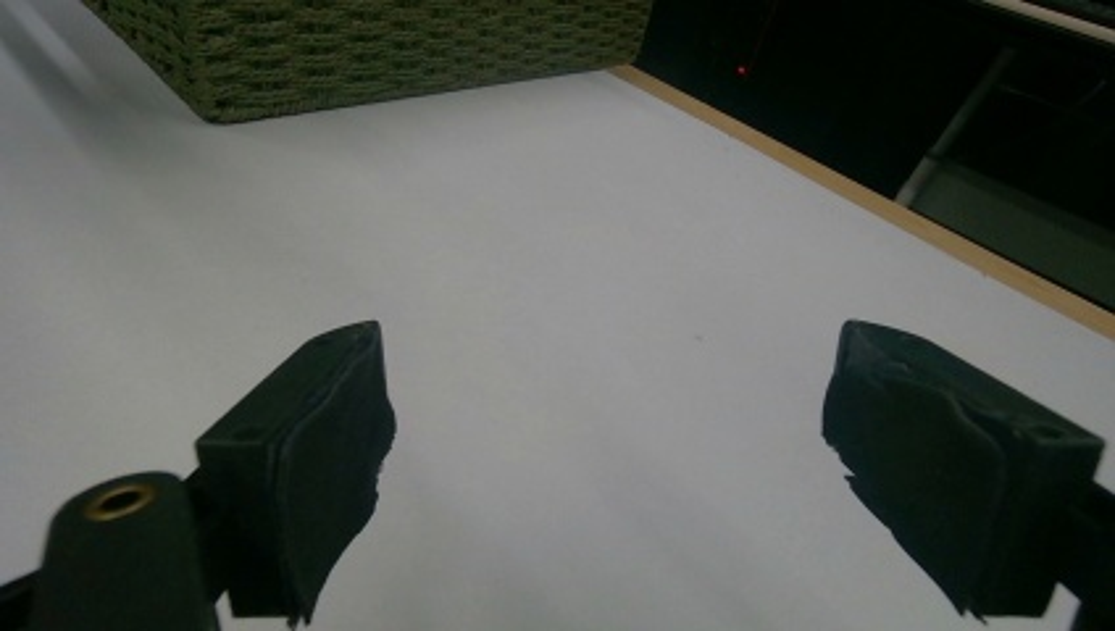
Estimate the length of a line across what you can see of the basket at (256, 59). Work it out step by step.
Actual span ≈ 36.4 cm
Opposite edges: (145, 61), (629, 61)
Span in pixels = 629 − 145 = 484 px
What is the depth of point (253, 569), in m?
0.064
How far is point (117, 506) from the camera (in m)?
0.061
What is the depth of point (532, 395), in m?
0.210
